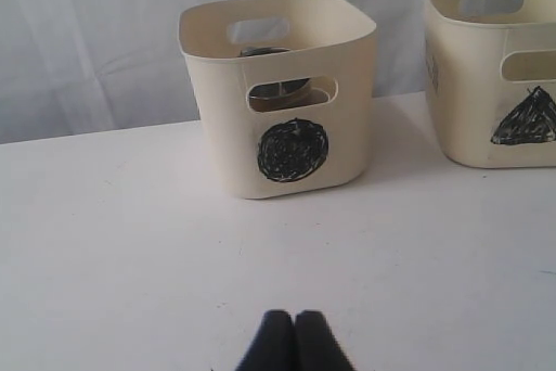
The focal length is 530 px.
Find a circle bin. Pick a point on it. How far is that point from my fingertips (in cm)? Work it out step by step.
Where the fingertips would meet: pixel (293, 349), depth ~ 12.0 cm
Circle bin: pixel (274, 150), depth ~ 48.7 cm
Ahead = object depth - fingertip depth = 48.7 - 12.0 = 36.7 cm
Right of the fingertips ~ -1.2 cm
Down from the fingertips ~ -8.4 cm
Straight-line distance = sqrt(ahead**2 + right**2 + down**2) = sqrt(36.7**2 + (-1.2)**2 + (-8.4)**2) = 37.7 cm
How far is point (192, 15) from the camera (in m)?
0.605
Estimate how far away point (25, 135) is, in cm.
78.3
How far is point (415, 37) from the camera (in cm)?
75.0
